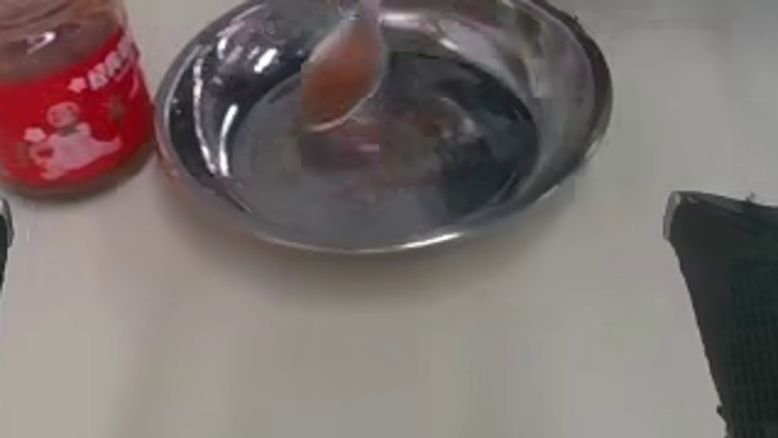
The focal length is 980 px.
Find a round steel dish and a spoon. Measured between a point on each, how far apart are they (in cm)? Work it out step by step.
Round steel dish: at (488, 113), depth ~ 30.8 cm
Spoon: at (346, 64), depth ~ 33.0 cm
Offset in the image plane ~ 4.6 cm
Depth offset = 33.0 - 30.8 = 2.2 cm
Distance = sqrt(offset in the image plane**2 + depth offset**2) = sqrt(4.6**2 + 2.2**2) = 5.1 cm
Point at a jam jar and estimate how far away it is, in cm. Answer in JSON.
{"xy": [25, 3], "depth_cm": 27.3}
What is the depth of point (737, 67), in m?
0.321
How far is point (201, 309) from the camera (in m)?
0.278
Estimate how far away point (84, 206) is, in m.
0.317
